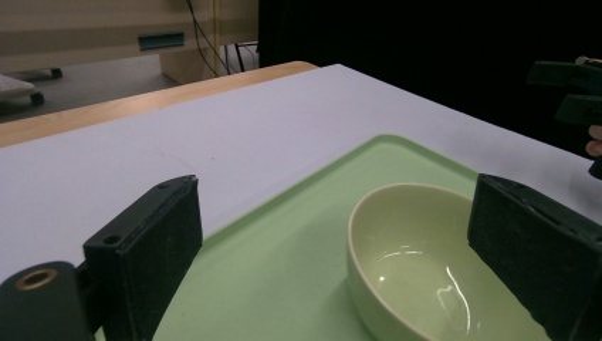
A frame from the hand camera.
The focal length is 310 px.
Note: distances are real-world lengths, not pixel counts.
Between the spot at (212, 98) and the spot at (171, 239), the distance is 15.6 in.
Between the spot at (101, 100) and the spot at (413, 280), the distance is 69.5 in.
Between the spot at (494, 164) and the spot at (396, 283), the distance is 10.5 in.
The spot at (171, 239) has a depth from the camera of 3.0 in.
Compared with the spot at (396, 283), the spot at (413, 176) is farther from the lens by 4.7 in.
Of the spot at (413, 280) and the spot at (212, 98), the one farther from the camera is the spot at (212, 98).
